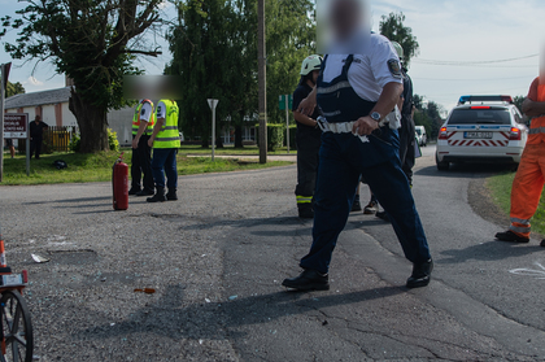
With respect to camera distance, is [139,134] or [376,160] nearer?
[376,160]

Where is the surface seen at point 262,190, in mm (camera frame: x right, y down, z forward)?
(-232, 173, 14076)

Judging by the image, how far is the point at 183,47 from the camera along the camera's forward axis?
43.4 m

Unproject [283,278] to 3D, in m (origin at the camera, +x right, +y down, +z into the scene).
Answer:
(0.07, 0.78, 5.75)

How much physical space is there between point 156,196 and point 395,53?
6910 mm

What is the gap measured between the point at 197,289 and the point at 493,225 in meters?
5.12

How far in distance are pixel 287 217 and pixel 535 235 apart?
294 centimetres

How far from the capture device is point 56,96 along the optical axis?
6702cm

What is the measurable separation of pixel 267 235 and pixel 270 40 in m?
36.9

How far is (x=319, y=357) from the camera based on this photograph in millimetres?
3818

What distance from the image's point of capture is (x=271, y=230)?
823 centimetres

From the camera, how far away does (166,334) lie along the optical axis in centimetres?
415

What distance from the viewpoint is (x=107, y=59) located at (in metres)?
26.2

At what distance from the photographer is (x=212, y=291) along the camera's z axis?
524 centimetres

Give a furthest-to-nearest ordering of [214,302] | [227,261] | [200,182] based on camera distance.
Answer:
1. [200,182]
2. [227,261]
3. [214,302]

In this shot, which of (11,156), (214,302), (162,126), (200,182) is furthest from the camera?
(11,156)

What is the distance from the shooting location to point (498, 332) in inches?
174

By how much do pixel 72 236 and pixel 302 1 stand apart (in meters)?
42.4

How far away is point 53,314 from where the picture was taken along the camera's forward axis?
449 centimetres

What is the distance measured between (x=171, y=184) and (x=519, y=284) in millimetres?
6863

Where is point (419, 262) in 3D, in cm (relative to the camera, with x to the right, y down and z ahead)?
(109, 61, 552)

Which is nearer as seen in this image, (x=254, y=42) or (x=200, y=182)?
(x=200, y=182)

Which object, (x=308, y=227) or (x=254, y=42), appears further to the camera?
(x=254, y=42)
